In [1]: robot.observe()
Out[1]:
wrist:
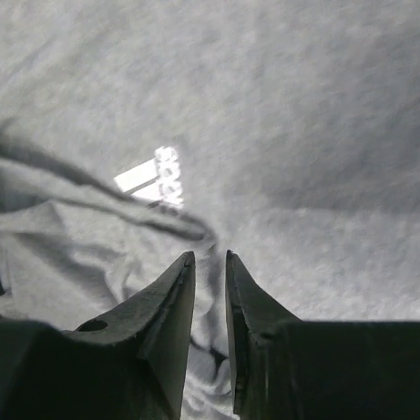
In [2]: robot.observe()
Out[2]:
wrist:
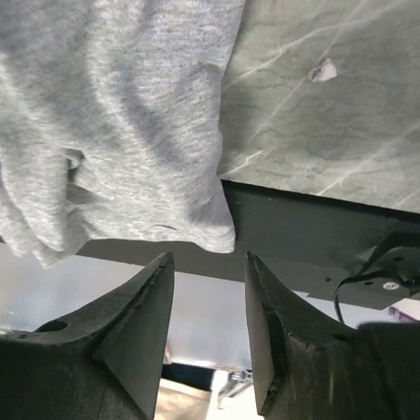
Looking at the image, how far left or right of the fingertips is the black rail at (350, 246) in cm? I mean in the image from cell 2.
8.8 cm to the right to line up with the black rail at (350, 246).
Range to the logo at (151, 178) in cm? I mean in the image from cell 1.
Looks like 18.3 cm.
